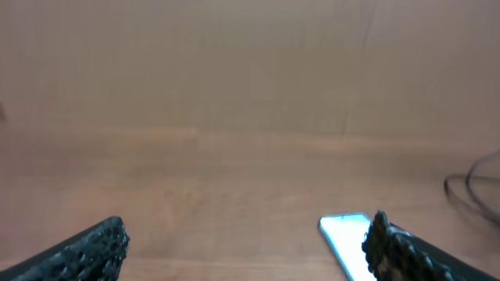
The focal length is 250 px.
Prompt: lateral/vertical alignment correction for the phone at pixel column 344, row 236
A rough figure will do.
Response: 125 millimetres to the right, then 191 millimetres down.

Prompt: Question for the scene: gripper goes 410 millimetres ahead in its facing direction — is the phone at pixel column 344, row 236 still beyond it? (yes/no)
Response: No.

